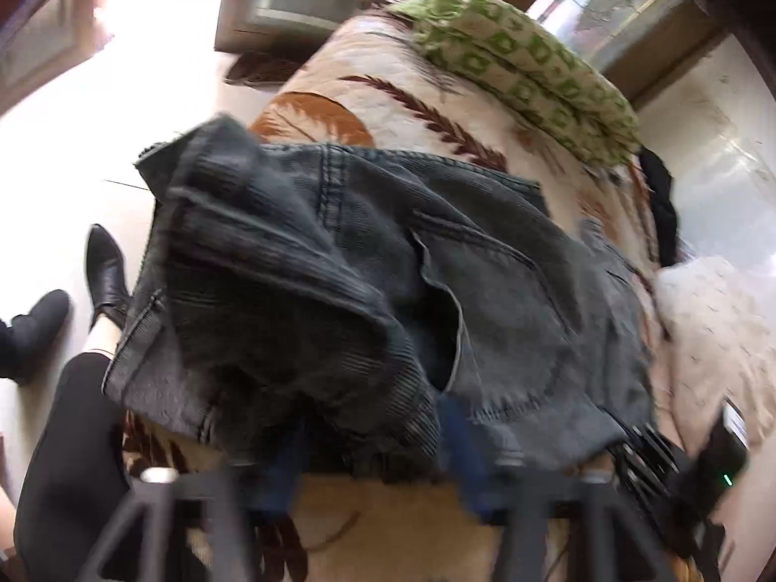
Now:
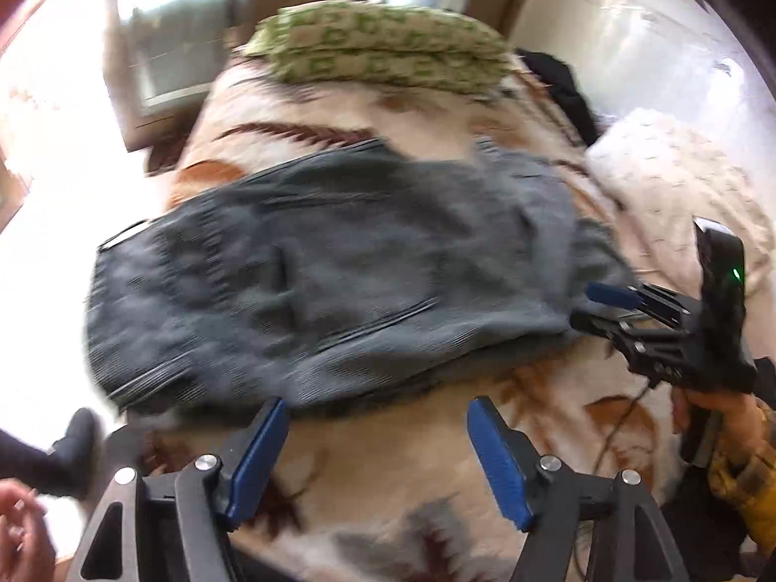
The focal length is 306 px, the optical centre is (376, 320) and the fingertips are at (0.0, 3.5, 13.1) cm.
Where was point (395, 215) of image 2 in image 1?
[536, 288]
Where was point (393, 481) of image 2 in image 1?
[409, 555]
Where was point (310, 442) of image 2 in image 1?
[349, 501]
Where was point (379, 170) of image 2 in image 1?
[534, 228]
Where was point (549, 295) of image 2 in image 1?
[604, 409]
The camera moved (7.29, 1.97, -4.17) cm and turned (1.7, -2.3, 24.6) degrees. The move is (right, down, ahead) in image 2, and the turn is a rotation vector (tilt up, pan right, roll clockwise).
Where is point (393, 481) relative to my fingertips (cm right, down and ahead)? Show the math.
In image 1: (409, 555)
Lens distortion: too large to triangulate
Estimated depth ~ 17.9 cm
Right of the camera ~ 1.1 cm
Down from the camera ~ 10.5 cm
Offset = (right, down, depth) - fingertips = (1.1, 10.5, 17.9) - (0.0, 3.5, 13.1) = (1.1, 7.0, 4.8) cm
Between the fingers? no
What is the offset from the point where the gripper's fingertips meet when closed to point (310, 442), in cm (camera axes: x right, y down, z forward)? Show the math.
In image 1: (349, 501)
Lens distortion: large, but it mostly cancels out here
Corrected for the turn = (349, 501) rotated by (-1.7, 2.3, -24.6) degrees = (442, 506)
Parallax in x = 442 - 310 = 132 px
Pixels from centre = 442 - 376 = 66 px
Depth = (focal length * move right - pixels from centre * move ahead) / parallax = (306 * 7.29 - 66 * (-4.17)) / 132 = (2230.74 - (-275.22)) / 132 = 2505.96 / 132 = 19.0 cm
Right of the camera ~ -4.4 cm
Down from the camera ~ 8.2 cm
Offset = (right, down, depth) - fingertips = (-4.4, 8.2, 19.0) - (0.0, 3.5, 13.1) = (-4.4, 4.7, 5.9) cm
Between the fingers? no
